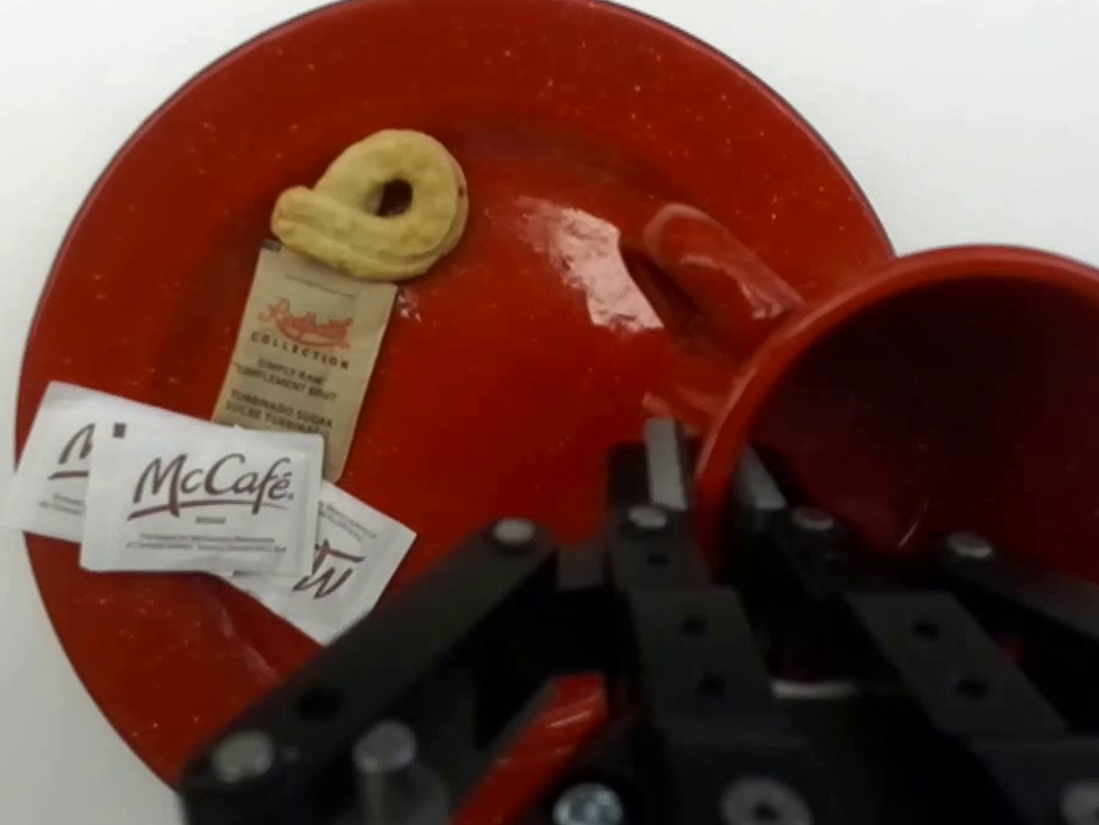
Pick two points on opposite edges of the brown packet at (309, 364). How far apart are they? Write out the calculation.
True size ≈ 4.1 cm
Opposite edges: (235, 341), (368, 382)
Size in the image = √((368 - 235)² + (382 - 341)²) = 139 px
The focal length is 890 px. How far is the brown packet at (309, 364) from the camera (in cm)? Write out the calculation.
Distance from the camera = focal length × true size / size in the image = 890 × 4.1 / 139 = 26.3 cm
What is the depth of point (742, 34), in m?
0.27
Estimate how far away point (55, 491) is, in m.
0.25
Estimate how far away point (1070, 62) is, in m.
0.27
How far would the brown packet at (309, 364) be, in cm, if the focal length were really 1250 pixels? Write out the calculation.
Distance from the camera = focal length × true size / size in the image = 1250 × 4.1 / 139 = 36.9 cm
